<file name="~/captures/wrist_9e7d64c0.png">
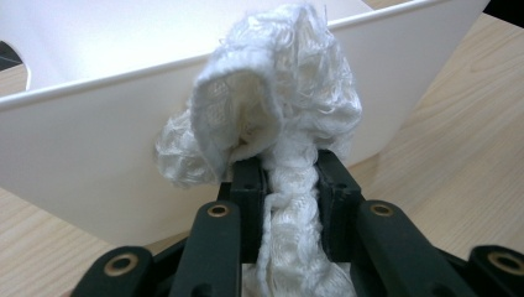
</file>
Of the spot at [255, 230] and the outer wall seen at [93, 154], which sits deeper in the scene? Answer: outer wall seen at [93, 154]
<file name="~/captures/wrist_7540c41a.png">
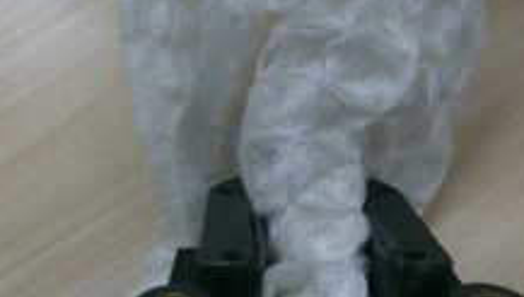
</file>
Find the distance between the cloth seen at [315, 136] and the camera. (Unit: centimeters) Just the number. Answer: 8.7
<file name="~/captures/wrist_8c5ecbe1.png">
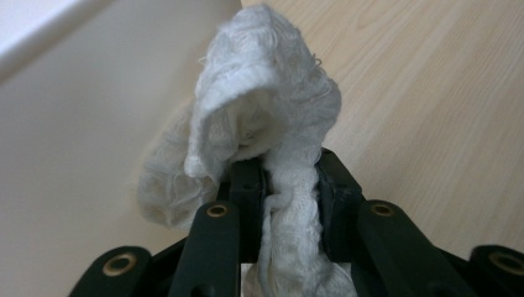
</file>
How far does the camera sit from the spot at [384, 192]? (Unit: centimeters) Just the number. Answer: 16.8
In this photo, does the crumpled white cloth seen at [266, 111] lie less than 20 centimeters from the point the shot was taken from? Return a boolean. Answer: true
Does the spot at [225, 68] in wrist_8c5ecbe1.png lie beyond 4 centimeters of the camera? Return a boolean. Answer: true
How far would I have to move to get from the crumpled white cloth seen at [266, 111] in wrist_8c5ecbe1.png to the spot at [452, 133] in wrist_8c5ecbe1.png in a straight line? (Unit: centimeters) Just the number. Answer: 15.6
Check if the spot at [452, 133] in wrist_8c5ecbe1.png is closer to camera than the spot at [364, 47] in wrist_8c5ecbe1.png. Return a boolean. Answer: true
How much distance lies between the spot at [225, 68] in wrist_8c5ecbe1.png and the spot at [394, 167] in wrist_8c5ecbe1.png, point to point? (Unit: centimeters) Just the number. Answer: 14.1
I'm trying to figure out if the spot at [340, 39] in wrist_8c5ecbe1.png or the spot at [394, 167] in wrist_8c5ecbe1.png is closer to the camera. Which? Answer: spot at [394, 167] in wrist_8c5ecbe1.png
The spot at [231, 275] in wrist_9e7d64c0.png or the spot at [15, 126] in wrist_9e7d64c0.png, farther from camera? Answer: spot at [15, 126] in wrist_9e7d64c0.png
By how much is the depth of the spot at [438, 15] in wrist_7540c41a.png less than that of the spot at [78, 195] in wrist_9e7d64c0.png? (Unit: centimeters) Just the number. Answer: 3.7
